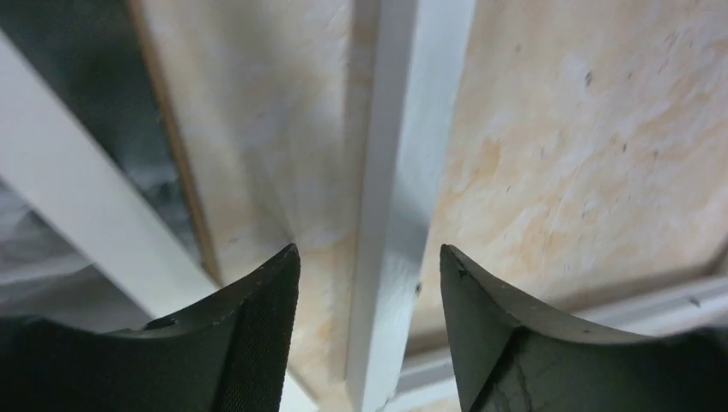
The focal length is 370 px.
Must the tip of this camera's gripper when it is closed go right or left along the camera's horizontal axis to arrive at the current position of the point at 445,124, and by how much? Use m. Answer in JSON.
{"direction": "right", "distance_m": 0.024}

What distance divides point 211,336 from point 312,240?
90 millimetres

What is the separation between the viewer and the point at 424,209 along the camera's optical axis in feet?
0.43

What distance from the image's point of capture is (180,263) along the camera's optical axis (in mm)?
135

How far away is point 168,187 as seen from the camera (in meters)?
0.12

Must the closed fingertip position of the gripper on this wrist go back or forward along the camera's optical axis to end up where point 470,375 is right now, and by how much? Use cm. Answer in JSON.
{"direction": "back", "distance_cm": 4.8}

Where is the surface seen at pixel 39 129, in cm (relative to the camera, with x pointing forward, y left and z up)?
(10.0, 9.0, 2.1)

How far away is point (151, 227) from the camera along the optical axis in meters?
0.12

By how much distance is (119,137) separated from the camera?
108 mm

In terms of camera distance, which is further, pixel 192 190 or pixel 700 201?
pixel 700 201

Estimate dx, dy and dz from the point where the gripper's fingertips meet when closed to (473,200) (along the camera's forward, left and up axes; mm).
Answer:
(26, -49, 22)

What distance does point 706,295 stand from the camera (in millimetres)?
272

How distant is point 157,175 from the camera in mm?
117

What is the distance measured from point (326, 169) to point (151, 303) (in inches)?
3.27

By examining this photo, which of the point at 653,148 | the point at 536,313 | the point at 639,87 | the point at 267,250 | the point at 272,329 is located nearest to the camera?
the point at 536,313

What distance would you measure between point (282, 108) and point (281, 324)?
0.228 ft

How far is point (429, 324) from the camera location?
21.1 centimetres

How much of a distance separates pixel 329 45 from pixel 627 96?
14.9 centimetres

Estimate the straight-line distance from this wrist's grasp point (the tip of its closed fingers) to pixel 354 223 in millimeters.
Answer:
16

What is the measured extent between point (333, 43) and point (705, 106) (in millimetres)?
213

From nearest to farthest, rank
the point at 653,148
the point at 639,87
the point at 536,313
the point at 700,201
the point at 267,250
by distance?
the point at 536,313 < the point at 267,250 < the point at 639,87 < the point at 653,148 < the point at 700,201

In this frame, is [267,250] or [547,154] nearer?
[267,250]

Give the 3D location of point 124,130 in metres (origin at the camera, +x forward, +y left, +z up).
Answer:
(0.108, 0.072, 0.022)

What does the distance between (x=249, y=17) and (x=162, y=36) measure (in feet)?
0.08

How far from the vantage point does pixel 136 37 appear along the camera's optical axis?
9.8 cm

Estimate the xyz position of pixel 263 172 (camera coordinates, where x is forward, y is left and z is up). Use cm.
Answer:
(13.2, 3.8, 1.2)

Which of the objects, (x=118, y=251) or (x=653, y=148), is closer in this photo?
(x=118, y=251)
